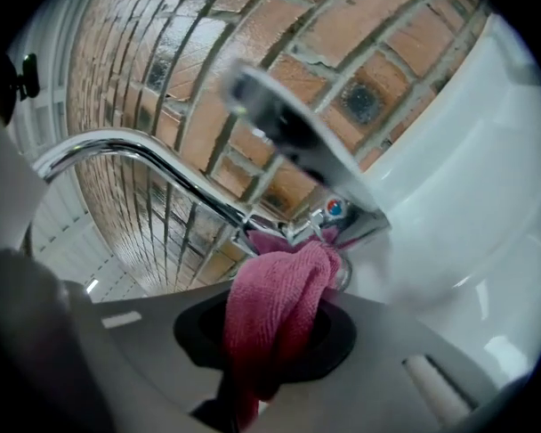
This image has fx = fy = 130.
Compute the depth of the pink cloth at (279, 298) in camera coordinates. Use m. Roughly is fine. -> around 0.06 meters
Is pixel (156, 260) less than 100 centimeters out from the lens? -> yes
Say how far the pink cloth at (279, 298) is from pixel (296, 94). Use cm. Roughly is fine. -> around 15 centimeters
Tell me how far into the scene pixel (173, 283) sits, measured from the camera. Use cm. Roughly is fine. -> around 59 centimeters
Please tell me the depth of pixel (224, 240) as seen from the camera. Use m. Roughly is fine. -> around 0.23 meters
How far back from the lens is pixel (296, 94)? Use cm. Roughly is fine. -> around 9 centimeters
